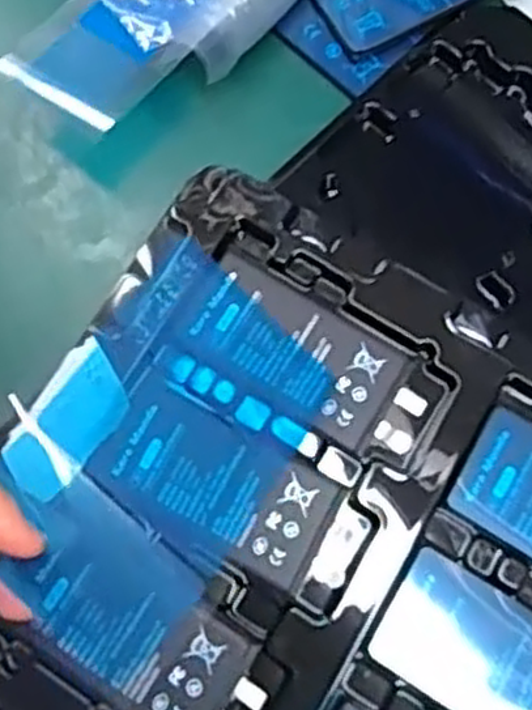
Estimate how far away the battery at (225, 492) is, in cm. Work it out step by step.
Endpoints: (113, 431), (310, 553)
Physical size ≈ 8.4 cm
Size in pixels = √((310 − 113)² + (553 − 431)²) = 232 px
Focal length ≈ 920 px
Depth = focal length × physical size / size in pixels = 920 × 8.4 / 232 = 33.3 cm
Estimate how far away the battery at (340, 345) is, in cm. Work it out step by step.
Endpoints: (220, 265), (427, 385)
Physical size ≈ 9.1 cm
Size in pixels = √((427 − 220)² + (385 − 265)²) = 239 px
Depth = focal length × physical size / size in pixels = 920 × 9.1 / 239 = 35.0 cm
